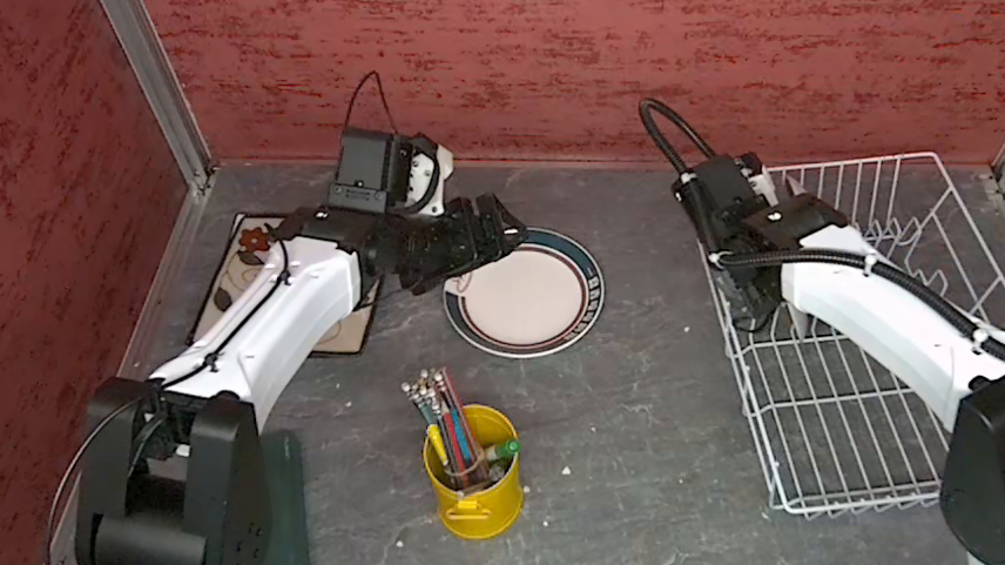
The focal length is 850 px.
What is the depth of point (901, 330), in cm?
57.7
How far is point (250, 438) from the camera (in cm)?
48.9
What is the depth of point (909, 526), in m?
0.903
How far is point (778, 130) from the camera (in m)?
1.235
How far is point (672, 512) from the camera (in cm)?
91.7
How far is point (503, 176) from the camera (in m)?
1.252
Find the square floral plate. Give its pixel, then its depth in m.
(351, 333), 1.025 m
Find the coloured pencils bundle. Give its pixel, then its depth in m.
(440, 405), 0.804 m
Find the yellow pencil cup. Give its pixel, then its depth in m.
(477, 492), 0.803 m
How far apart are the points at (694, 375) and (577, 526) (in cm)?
24.1
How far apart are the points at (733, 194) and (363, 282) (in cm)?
32.3
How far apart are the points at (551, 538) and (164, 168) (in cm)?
77.2
